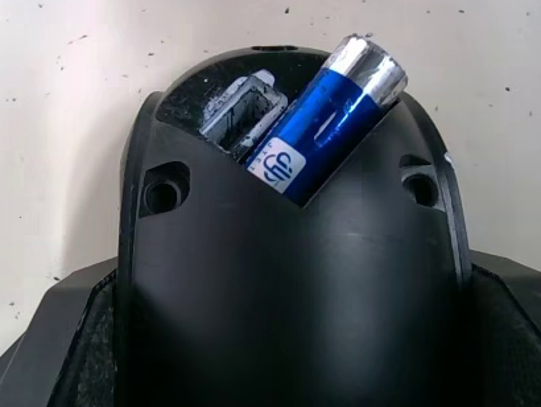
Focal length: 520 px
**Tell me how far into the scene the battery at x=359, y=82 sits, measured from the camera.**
85 mm

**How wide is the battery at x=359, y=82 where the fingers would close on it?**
13 mm

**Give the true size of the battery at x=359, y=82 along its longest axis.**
30 mm

